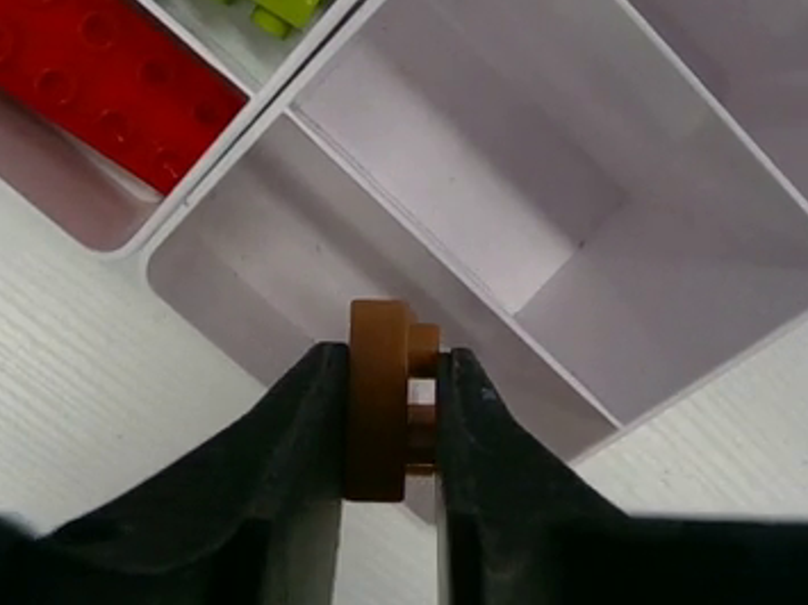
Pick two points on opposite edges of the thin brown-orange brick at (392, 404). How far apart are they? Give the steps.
Real span ≈ 3.0 cm
Edges: (389, 500), (396, 300)
Span in the image = sqrt((396 - 389)^2 + (500 - 300)^2) = 200 px
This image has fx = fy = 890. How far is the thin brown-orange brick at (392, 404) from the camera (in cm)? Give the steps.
Distance from the camera = focal length * real span / span in the image = 890 * 3.0 / 200 = 13.3 cm
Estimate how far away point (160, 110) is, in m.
0.210
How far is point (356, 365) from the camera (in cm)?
13.7
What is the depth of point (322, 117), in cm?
24.5
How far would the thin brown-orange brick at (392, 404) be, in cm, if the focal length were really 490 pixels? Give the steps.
Distance from the camera = focal length * real span / span in the image = 490 * 3.0 / 200 = 7.3 cm
